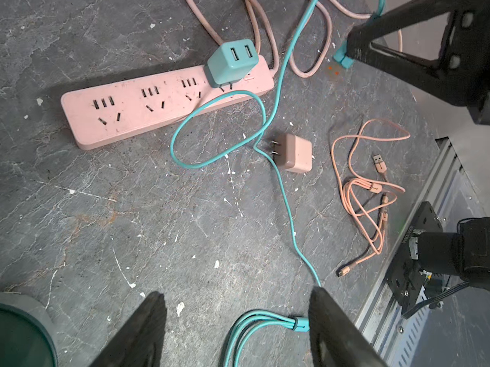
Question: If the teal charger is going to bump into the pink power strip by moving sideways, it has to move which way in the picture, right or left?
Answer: left

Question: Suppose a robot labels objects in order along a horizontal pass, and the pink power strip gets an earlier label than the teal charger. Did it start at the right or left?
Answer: left

